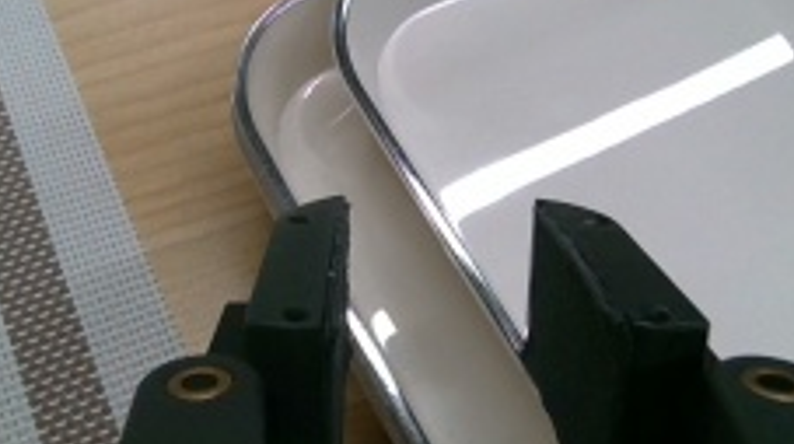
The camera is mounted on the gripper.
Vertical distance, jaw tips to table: 0.03 meters
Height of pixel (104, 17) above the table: 0.00 meters
